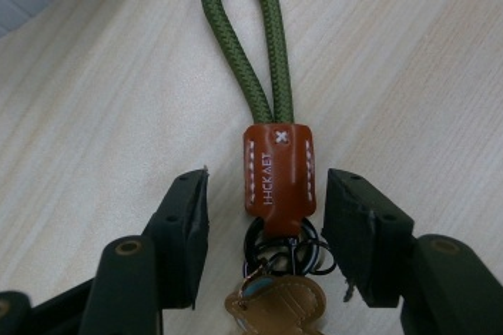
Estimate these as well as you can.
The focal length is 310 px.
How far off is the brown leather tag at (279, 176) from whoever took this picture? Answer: About 10.5 cm
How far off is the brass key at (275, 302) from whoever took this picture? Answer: About 10.4 cm
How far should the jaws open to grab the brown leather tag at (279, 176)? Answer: About 2.4 cm
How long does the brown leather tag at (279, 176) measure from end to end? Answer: About 3.9 cm
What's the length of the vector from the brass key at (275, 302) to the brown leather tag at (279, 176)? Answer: About 4.3 cm
